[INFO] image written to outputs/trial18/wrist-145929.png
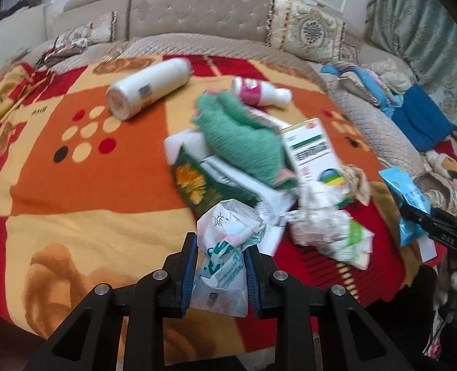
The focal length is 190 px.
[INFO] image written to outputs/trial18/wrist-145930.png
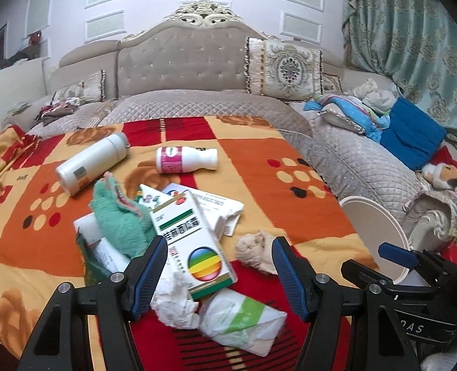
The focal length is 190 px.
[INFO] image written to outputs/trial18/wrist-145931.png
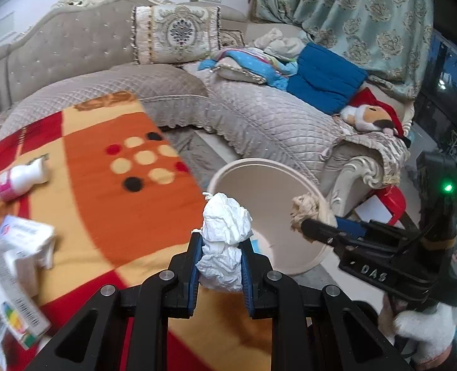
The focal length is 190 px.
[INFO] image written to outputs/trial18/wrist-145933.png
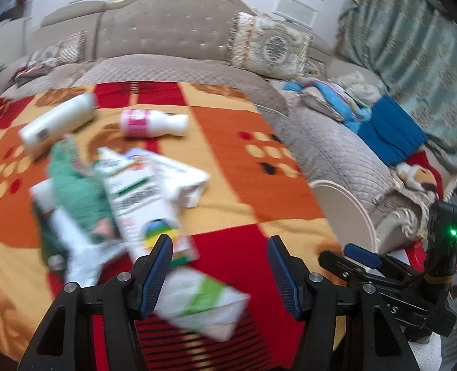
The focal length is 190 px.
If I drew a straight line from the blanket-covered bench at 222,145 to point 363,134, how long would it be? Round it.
1.09m.

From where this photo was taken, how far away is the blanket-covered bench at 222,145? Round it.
0.35m.

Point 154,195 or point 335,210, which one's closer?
Point 154,195.

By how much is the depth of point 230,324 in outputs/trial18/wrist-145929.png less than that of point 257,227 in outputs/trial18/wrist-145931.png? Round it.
0.45m.

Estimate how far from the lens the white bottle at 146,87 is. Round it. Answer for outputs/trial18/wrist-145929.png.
0.25m.

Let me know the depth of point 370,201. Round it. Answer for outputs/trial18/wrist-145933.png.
0.66m.

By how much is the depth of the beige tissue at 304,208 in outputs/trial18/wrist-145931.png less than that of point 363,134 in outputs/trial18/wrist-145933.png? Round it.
0.80m.

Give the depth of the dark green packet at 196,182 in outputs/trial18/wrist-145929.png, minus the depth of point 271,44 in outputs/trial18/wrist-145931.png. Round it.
-0.84m.

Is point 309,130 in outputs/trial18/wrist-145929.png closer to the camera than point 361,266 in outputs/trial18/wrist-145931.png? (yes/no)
No.

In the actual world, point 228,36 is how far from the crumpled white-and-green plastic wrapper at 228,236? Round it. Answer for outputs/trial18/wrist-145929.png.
1.66m.

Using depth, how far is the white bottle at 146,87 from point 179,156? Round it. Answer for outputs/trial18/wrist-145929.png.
0.16m.

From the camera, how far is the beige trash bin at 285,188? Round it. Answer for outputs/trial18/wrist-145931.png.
0.47m.

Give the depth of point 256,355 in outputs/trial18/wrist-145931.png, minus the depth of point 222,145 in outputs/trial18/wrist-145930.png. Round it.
-0.33m.

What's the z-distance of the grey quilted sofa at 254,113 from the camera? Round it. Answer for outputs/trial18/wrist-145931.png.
0.88m.

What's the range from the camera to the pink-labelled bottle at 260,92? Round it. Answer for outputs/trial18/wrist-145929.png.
0.31m.

